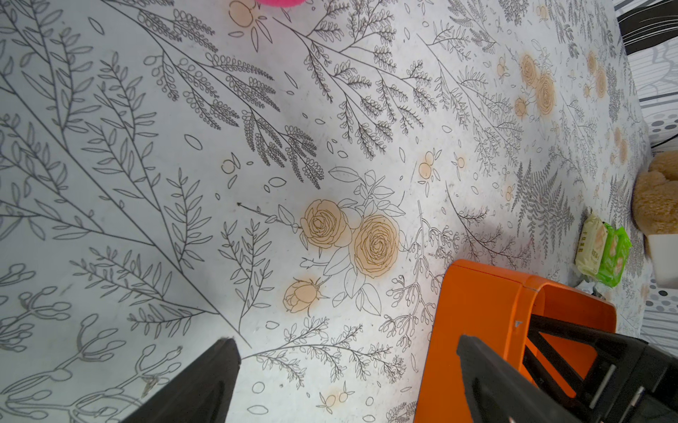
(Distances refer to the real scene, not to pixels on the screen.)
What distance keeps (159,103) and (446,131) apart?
0.181m

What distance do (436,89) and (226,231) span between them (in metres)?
0.171

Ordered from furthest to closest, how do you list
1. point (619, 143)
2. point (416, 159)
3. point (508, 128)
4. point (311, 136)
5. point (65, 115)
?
point (619, 143)
point (508, 128)
point (416, 159)
point (311, 136)
point (65, 115)

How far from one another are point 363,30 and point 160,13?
0.104 metres

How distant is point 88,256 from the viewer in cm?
9.1

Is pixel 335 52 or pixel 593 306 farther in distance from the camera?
pixel 593 306

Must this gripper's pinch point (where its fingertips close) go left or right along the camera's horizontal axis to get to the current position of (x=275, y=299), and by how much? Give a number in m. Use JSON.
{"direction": "left", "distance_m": 0.035}

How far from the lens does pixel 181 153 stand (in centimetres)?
10.4

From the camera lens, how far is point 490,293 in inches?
6.30

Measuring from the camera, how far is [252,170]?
4.64 inches

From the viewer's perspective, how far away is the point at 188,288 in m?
0.107

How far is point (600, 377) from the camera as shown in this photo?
0.158 metres

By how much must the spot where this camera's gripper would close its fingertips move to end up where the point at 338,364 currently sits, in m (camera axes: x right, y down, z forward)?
(-0.002, 0.039, 0.053)

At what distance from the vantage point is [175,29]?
10.0 cm

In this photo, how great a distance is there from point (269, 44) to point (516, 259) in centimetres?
28.0

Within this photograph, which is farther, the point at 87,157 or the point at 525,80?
the point at 525,80

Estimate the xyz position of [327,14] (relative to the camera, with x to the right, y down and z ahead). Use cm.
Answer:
(-0.8, -10.4, 13.3)

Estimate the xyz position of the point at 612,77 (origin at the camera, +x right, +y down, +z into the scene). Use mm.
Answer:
(407, -190, 355)

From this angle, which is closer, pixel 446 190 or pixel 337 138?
pixel 337 138

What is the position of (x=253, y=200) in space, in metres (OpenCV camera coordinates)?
(-0.044, -0.005, 0.119)

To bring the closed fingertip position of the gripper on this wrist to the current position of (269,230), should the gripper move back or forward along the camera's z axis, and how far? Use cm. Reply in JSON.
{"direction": "forward", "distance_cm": 2.8}

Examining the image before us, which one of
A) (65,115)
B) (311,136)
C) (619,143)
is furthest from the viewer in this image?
(619,143)

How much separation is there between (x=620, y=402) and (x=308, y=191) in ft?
0.736

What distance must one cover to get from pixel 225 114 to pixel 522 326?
196 millimetres

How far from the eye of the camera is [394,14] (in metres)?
0.156

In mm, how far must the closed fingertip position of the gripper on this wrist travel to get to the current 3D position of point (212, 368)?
46

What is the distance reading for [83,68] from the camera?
8.8 cm
